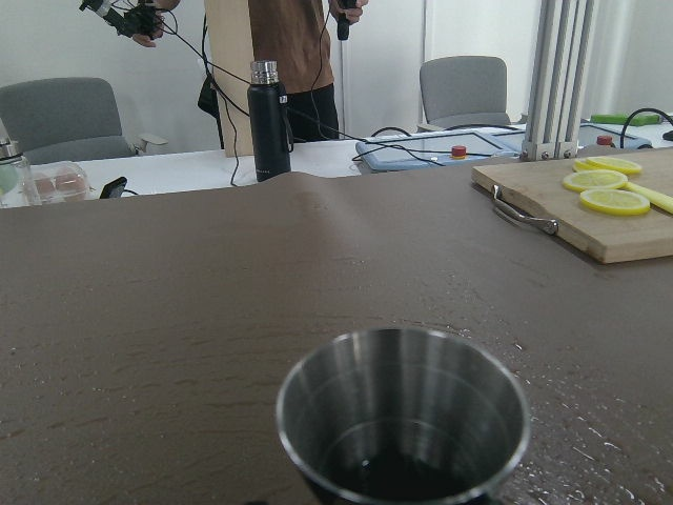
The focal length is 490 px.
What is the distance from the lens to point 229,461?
8.97 inches

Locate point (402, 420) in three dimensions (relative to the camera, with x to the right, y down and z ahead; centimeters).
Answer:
(1.5, 3.9, 11.6)

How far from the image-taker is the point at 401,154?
1016mm

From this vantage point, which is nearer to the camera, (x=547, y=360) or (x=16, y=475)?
(x=16, y=475)

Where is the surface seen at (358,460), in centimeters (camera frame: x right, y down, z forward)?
(0.5, 4.9, 11.6)

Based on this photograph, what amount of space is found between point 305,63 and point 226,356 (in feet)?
4.198

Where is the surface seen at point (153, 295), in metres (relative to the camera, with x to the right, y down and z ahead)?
(-0.140, 0.030, 0.372)

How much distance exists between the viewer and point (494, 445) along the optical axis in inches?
3.90

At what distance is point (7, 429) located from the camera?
25.1cm

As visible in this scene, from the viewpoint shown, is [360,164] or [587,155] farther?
[360,164]

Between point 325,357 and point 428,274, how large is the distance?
11.30 inches

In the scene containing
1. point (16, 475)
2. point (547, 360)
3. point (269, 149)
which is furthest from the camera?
point (269, 149)

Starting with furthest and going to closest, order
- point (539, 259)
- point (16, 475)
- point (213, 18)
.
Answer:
point (213, 18)
point (539, 259)
point (16, 475)

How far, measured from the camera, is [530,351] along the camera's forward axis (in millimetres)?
292

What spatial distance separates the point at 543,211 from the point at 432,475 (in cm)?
39.4

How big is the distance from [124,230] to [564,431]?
0.429 m

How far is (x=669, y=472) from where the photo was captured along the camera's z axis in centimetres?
21.1

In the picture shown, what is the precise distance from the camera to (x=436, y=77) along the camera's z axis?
6.951 ft

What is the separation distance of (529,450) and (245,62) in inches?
41.80

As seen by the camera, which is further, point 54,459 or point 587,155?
point 587,155

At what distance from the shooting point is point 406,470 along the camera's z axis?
4.61 inches

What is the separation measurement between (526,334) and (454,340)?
22.3 cm

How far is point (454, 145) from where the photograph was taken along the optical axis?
977 mm
